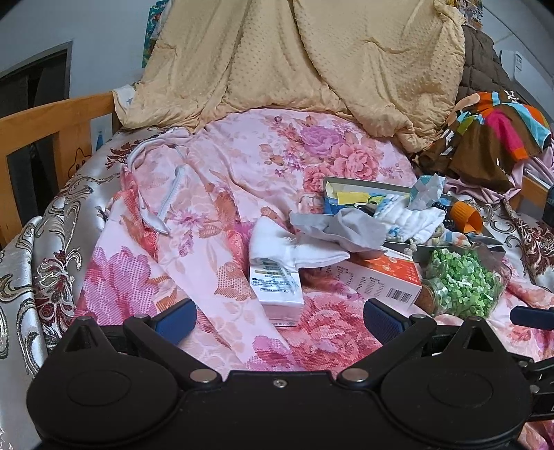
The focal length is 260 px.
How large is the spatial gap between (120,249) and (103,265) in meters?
0.017

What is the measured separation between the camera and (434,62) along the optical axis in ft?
1.987

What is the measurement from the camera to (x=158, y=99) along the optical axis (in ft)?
2.000

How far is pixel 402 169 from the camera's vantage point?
68.5cm

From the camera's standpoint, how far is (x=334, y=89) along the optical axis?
0.715 metres

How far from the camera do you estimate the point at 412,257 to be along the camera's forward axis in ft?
1.136

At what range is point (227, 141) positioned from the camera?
575 mm

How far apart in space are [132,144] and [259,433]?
56.2 centimetres

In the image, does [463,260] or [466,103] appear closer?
[463,260]

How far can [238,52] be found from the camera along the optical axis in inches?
26.38

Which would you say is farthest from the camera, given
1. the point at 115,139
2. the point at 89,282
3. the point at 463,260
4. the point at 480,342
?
the point at 115,139

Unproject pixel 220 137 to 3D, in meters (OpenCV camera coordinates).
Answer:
(-0.148, -0.246, 0.590)

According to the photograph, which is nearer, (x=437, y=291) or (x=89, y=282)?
(x=89, y=282)

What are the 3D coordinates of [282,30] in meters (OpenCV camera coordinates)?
(0.008, -0.745, 0.709)

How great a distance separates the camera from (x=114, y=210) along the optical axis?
0.162 metres

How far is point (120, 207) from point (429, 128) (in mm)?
839

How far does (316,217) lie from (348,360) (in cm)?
16.1

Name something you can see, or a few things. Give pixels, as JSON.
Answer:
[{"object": "floral bedspread", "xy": [145, 243]}]
